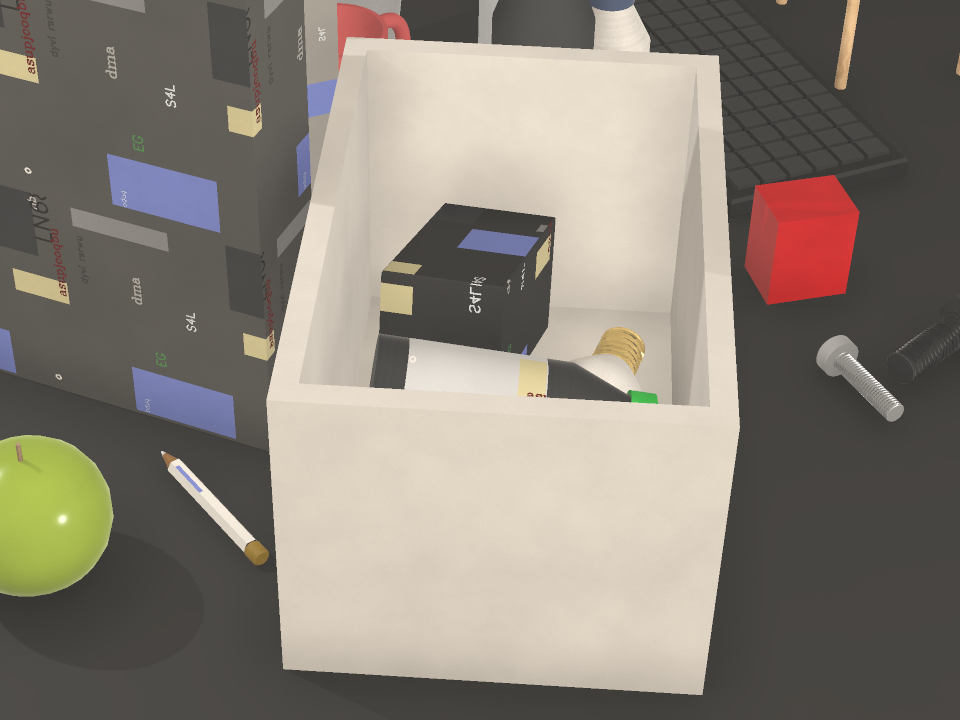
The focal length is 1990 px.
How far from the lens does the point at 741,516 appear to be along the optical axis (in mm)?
1040

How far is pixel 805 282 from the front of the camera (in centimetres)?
117.5

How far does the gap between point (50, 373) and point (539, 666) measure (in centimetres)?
33.8

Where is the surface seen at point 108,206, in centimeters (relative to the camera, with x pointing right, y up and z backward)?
(-18.7, 7.7, -100.5)

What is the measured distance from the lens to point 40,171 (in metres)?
1.009

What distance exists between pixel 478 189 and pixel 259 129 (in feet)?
0.666

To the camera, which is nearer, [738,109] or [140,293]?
[140,293]

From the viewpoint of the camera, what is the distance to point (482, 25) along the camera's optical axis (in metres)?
1.311

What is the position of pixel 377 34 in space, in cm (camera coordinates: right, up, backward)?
(-6.5, 20.7, -126.8)

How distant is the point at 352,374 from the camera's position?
1.086 metres

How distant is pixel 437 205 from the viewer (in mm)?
1127

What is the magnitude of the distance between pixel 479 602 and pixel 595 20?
0.436 m

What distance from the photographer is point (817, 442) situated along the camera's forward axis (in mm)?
1086

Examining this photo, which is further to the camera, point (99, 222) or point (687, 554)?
point (99, 222)

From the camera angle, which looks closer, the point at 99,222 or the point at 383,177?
the point at 99,222

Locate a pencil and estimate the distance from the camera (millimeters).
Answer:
(216, 510), 1023 millimeters

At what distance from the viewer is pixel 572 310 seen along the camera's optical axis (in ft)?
3.825

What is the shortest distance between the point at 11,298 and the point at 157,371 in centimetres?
9.0

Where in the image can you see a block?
[801, 239]
